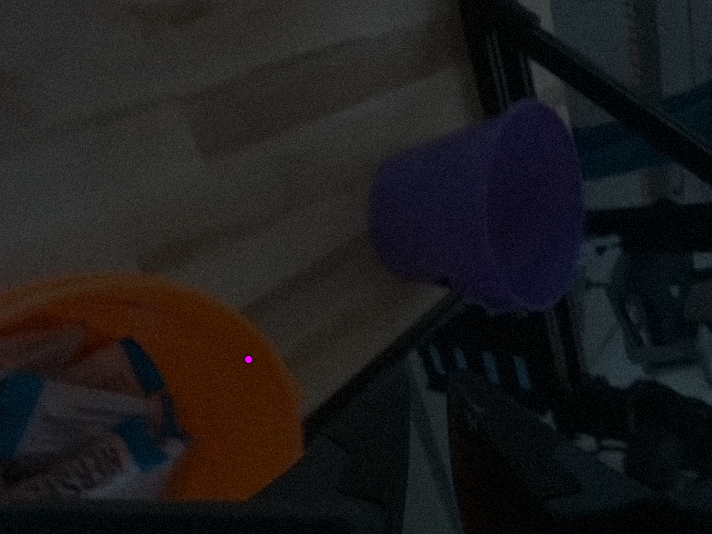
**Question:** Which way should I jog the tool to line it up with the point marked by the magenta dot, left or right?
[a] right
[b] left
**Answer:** b

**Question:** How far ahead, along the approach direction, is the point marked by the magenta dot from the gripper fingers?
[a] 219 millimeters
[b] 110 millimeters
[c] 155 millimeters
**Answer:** b

